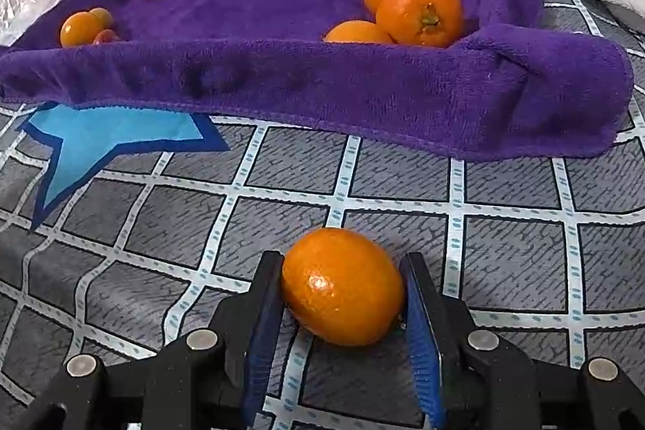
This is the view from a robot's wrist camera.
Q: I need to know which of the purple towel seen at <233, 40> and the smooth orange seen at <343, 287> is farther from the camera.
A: the purple towel
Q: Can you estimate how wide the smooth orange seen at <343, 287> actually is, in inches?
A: ~1.3 in
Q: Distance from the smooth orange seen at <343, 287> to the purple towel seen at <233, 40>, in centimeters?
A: ~11.6 cm
